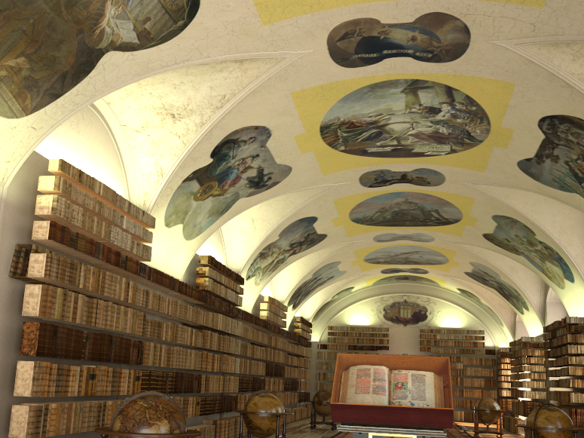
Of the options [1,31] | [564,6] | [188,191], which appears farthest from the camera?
[188,191]

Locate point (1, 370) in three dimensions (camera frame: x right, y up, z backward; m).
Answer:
(-4.21, -2.20, -9.52)

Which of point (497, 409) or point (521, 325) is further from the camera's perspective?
point (521, 325)

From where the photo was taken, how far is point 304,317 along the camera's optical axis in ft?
120

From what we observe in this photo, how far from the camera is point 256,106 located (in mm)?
13344

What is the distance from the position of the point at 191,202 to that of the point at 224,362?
5.64 meters

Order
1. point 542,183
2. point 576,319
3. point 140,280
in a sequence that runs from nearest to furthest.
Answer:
point 140,280 → point 542,183 → point 576,319

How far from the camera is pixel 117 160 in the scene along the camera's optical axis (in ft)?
44.4

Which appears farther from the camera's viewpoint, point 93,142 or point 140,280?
point 140,280

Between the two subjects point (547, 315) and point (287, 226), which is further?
point (547, 315)

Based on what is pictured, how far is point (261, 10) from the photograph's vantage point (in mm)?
10404

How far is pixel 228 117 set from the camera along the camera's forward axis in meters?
13.3

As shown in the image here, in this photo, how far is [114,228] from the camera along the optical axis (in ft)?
38.8

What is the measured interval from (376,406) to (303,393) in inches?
1068

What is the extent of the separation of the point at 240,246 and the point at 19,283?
11564 millimetres

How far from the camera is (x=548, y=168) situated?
15.6m

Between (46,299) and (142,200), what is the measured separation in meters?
4.73

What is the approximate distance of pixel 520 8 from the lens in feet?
33.7

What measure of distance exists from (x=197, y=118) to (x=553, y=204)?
10.9 meters

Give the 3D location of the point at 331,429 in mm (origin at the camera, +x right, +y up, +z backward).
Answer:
(1441, -7744, -24384)

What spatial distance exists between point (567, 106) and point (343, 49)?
4315 mm

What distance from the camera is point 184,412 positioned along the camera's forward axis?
15373mm

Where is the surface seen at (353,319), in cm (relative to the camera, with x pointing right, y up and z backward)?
(348, -572, -3804)
